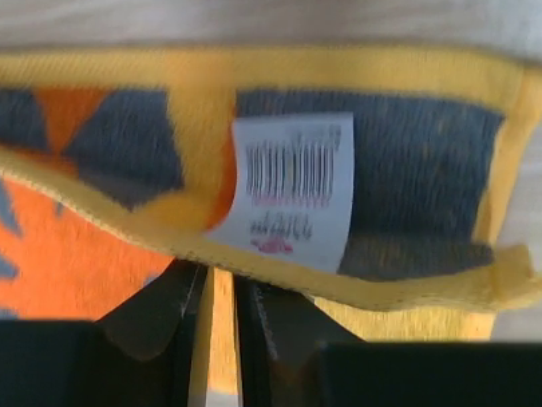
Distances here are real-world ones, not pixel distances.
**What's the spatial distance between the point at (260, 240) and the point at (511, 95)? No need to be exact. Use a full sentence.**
The real-world distance between the point at (260, 240) and the point at (511, 95) is approximately 0.06 metres.

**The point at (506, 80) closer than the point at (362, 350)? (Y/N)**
N.

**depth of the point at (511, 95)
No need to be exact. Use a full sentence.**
In camera coordinates, the point at (511, 95) has a depth of 0.12 metres.

